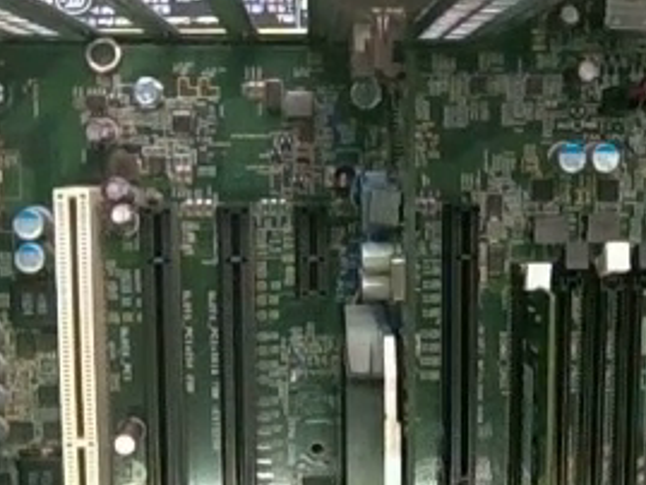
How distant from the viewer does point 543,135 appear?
0.850 ft

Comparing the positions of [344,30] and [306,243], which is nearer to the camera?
[344,30]

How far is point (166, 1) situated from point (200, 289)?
0.092m

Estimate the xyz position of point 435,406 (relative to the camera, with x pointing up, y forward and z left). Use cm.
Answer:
(-4.6, 26.4, -3.2)

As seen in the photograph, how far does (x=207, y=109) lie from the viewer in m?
0.258

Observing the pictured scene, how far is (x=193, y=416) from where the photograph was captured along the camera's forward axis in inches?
10.43

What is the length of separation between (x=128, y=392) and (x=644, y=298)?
146mm

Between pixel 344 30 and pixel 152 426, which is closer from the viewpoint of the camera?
pixel 344 30

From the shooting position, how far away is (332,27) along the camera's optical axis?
22.8cm

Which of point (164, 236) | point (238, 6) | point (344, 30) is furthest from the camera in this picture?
point (164, 236)

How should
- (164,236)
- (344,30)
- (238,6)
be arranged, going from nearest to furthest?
(238,6) < (344,30) < (164,236)

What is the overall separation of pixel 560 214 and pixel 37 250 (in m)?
0.141

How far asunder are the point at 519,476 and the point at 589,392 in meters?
0.031

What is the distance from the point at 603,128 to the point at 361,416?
11.4 cm

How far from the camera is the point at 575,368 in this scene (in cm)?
26.3

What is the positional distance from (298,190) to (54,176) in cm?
6.5

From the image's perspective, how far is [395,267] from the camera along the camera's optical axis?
19.4cm

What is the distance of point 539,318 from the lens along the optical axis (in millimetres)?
244

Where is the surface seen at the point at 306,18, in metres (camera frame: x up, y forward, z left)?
(0.051, 0.218, 0.004)

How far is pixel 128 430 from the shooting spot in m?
0.259

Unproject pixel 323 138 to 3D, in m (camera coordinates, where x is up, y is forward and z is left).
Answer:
(0.028, 0.259, 0.000)

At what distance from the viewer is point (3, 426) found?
0.263 meters

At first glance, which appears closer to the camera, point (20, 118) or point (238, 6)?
point (238, 6)
